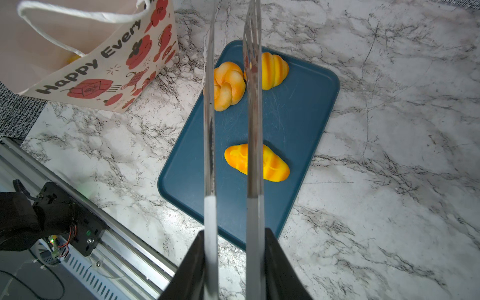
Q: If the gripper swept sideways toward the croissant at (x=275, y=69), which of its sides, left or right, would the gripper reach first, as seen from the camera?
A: Left.
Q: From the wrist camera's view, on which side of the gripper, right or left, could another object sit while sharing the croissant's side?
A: Right.
